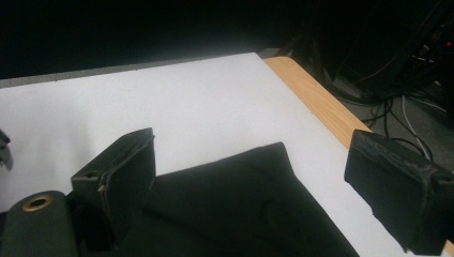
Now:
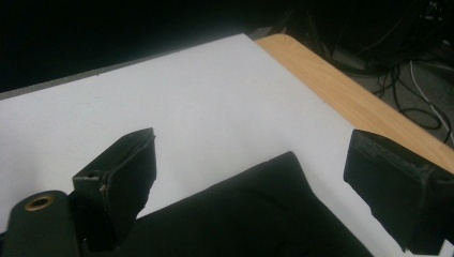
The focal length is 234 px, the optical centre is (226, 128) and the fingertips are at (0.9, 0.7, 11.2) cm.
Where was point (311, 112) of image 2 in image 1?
[300, 119]
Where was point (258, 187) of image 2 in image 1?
[253, 164]
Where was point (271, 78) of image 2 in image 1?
[272, 90]
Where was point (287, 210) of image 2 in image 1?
[273, 181]
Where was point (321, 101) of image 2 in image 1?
[310, 112]
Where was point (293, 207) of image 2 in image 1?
[278, 180]
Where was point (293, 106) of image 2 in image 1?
[287, 112]
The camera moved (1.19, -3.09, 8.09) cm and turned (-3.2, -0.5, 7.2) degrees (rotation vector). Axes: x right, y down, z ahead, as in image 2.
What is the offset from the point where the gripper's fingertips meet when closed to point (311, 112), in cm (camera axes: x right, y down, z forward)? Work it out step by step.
In image 1: (300, 119)
Lens distortion: small
Without the rotation = (300, 119) rotated by (3.2, 0.5, -7.2) degrees = (300, 96)
Disparity in y = 96 - 112 = -16 px
Pixels from centre = 96 - 128 = -32 px
Depth = (focal length * move down - pixels from centre * move ahead) / disparity = (234 * (-3.09) - (-32) * 8.09) / (-16) = (-723.06 - (-258.88)) / (-16) = -464.18 / (-16) = 29.0 cm
Right of the camera = (x - centre x) * depth / focal length = (311 - 226) * 29.0 / 234 = 10.5 cm
Down from the camera = (y - centre y) * depth / focal length = (112 - 128) * 29.0 / 234 = -2.0 cm
From the fingertips = (right, down, depth) - fingertips = (10.5, -2.0, 29.0) - (0.9, 0.7, 11.2) = (9.6, -2.7, 17.8) cm
Between the fingers? no
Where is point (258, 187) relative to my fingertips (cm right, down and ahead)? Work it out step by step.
In image 1: (253, 164)
Lens distortion: small
Without the rotation = (253, 164) rotated by (3.2, 0.5, -7.2) degrees = (258, 147)
Disparity in y = 147 - 187 = -40 px
Pixels from centre = 147 - 128 = 19 px
Depth = (focal length * move down - pixels from centre * move ahead) / disparity = (234 * (-3.09) - 19 * 8.09) / (-40) = (-723.06 - 153.71) / (-40) = -876.77 / (-40) = 21.9 cm
Right of the camera = (x - centre x) * depth / focal length = (258 - 226) * 21.9 / 234 = 3.0 cm
Down from the camera = (y - centre y) * depth / focal length = (187 - 128) * 21.9 / 234 = 5.5 cm
From the fingertips = (right, down, depth) - fingertips = (3.0, 5.5, 21.9) - (0.9, 0.7, 11.2) = (2.1, 4.8, 10.7) cm
Between the fingers? no
